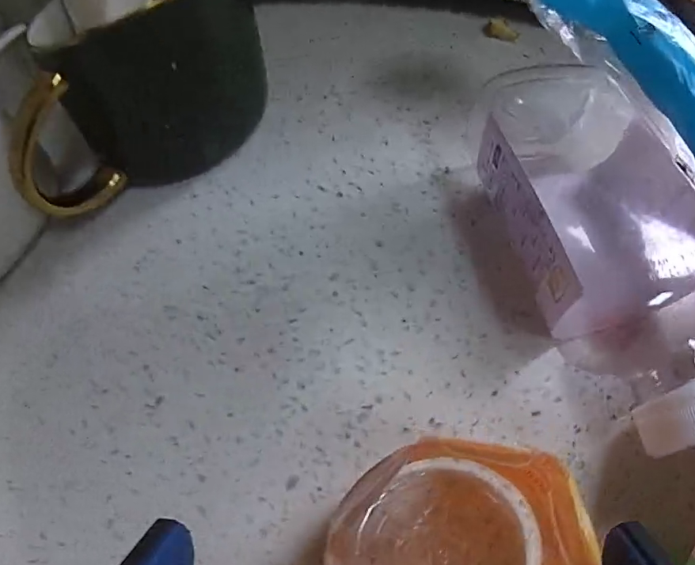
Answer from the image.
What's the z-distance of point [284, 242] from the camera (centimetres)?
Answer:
Its depth is about 20.9 centimetres.
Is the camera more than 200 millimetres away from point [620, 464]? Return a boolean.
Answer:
False
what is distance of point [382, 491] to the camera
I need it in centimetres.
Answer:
About 12.5 centimetres from the camera.
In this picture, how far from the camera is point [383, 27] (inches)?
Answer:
11.3 inches from the camera.
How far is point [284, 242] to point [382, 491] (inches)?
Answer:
It's about 4.7 inches.
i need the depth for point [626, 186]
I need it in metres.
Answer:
Depth: 0.168 metres.
